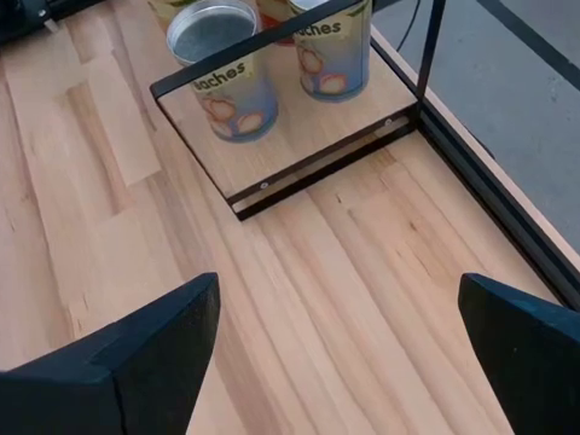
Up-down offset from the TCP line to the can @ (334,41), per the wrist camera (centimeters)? 7.9 centimeters up
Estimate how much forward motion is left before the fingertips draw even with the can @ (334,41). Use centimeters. 24.2 centimeters
